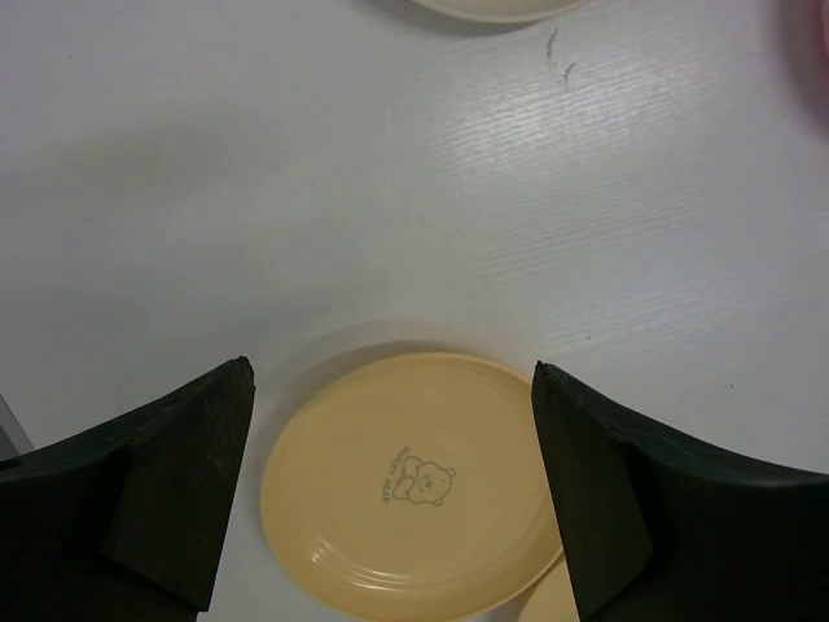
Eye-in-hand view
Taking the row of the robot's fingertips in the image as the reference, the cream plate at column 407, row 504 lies below it.
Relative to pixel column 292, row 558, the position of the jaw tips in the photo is higher.
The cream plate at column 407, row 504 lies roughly 210 millimetres from the fingertips.
